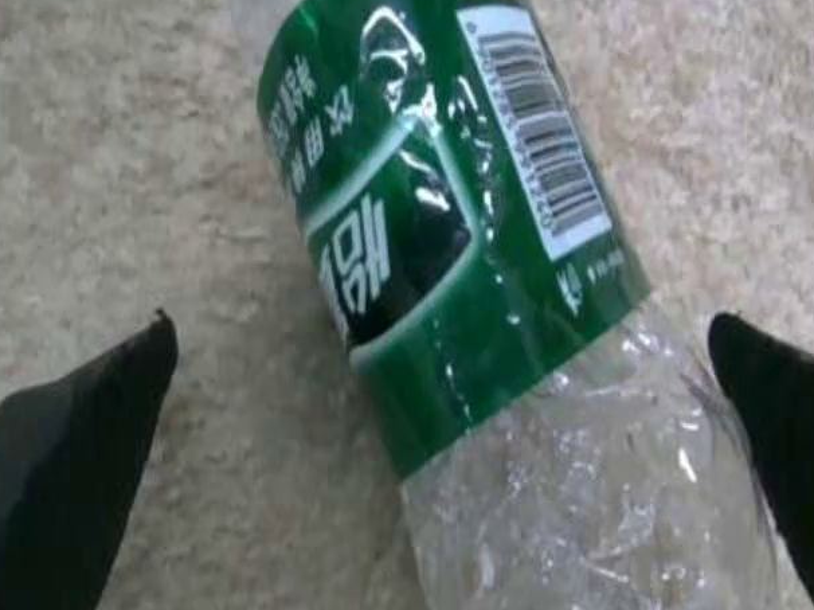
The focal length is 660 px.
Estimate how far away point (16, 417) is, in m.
0.088
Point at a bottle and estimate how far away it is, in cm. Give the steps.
Position in the image: (587, 519)
Endpoints: (357, 371), (644, 276)
Size in the image = √((644 − 357)² + (371 − 276)²) = 302 px
Real size ≈ 4.9 cm
Distance from the camera = focal length × real size / size in the image = 660 × 4.9 / 302 = 10.7 cm
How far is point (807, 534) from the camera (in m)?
0.100
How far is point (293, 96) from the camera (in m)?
0.106
